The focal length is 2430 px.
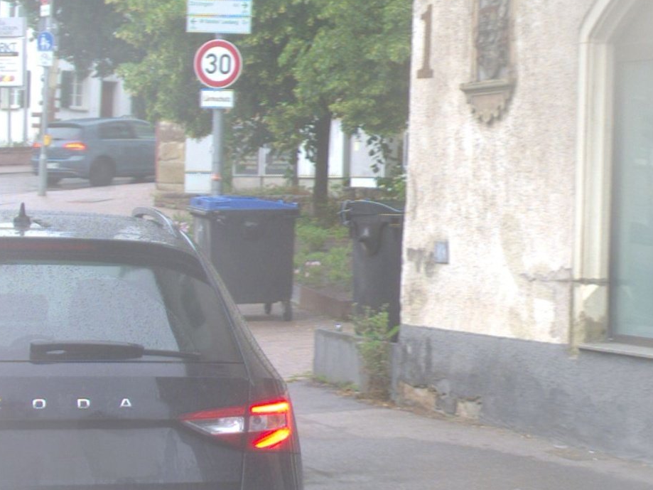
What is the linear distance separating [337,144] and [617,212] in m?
22.6

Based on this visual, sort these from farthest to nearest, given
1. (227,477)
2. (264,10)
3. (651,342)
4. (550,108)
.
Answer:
(264,10) > (550,108) > (651,342) > (227,477)

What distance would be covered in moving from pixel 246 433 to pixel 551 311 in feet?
27.4

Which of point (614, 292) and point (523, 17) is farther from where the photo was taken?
point (523, 17)

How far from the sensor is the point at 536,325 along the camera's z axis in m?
15.2

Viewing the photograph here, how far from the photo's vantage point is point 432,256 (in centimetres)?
1690

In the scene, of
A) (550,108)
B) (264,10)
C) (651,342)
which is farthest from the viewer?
(264,10)

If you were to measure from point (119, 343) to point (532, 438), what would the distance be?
8396 mm

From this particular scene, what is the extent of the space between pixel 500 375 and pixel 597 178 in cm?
179

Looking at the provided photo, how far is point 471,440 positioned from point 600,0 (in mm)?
2751

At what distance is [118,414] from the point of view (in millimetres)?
6736

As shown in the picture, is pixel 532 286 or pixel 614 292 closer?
pixel 614 292

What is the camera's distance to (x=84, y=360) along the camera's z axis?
6.72 m

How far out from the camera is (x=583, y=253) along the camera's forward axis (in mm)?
14522

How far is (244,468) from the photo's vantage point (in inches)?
264

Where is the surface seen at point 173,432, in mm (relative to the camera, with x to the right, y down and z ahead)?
(-419, 512, 6723)

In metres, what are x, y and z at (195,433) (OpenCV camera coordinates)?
(-0.37, 0.53, 6.94)

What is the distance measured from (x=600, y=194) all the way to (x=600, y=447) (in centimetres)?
149

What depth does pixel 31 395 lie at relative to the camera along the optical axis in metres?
6.72

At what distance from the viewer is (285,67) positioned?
3451cm

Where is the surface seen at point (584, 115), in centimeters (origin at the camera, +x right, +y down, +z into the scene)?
(155, -77, 1456)

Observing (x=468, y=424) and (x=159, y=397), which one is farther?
(x=468, y=424)

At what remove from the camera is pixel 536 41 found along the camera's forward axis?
49.8ft
